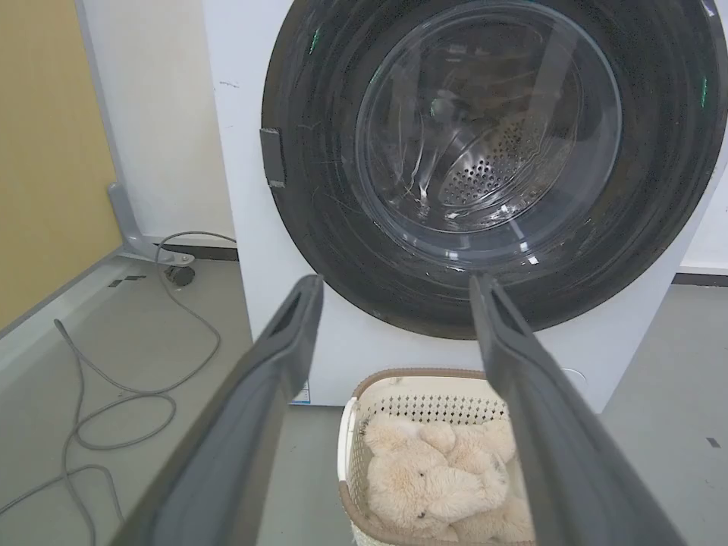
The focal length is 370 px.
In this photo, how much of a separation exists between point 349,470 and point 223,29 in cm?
51.1

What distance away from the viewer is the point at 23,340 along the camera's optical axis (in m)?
0.841

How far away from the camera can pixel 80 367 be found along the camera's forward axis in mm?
820

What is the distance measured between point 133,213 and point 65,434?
0.658 m

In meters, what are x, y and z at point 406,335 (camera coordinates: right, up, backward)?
(0.065, -0.098, -0.576)

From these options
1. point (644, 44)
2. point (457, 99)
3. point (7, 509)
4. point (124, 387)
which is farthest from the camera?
point (124, 387)

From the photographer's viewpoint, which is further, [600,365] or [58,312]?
[58,312]

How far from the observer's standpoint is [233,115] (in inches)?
16.79

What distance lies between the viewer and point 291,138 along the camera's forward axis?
40.4 cm

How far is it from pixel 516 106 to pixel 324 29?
237 millimetres

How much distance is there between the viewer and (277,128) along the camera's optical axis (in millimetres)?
400

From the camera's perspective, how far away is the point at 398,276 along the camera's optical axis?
49.9 cm

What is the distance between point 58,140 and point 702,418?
1.491 metres

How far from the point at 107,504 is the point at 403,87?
2.367ft

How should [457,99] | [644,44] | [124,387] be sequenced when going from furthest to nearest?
[124,387]
[457,99]
[644,44]

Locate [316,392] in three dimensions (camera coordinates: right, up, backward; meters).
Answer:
(-0.081, -0.208, -0.663)

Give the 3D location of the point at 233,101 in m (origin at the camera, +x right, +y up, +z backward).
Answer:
(-0.143, 0.189, -0.419)

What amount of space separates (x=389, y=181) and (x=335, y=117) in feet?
0.374

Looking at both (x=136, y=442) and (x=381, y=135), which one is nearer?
(x=381, y=135)

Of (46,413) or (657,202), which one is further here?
(46,413)

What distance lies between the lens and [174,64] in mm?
921

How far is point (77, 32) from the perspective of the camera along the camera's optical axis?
2.834ft

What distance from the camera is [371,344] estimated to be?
0.593m
